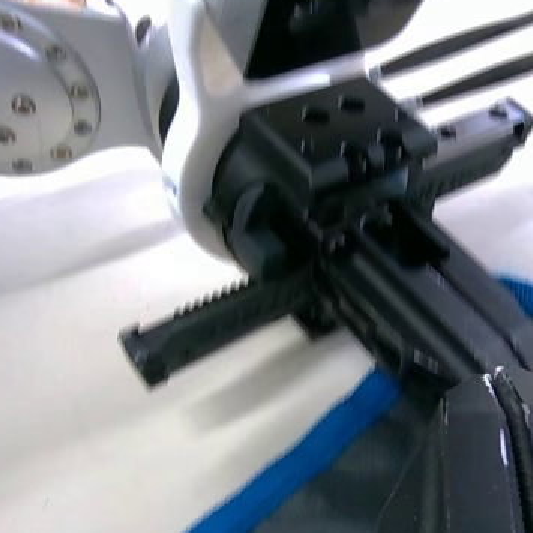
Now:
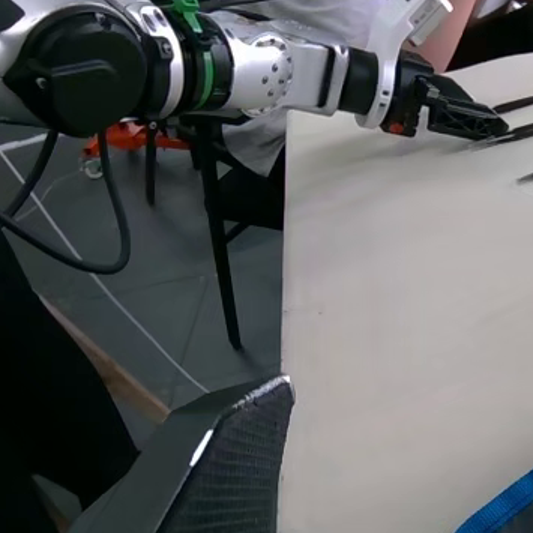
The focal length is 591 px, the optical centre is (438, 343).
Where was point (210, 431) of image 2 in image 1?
on the gripper
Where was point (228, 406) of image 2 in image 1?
on the gripper
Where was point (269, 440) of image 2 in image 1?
on the gripper
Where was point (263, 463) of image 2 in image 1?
on the gripper
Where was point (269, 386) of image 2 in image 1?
on the gripper
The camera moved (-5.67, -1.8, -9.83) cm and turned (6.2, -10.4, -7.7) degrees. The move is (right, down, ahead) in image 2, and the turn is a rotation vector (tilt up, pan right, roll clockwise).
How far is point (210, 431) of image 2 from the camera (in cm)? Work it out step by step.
In image 1: it moves with the camera, so can't triangulate
Depth: about 7.1 cm
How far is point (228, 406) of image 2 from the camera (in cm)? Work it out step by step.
In image 1: it moves with the camera, so can't triangulate
Depth: about 7.8 cm
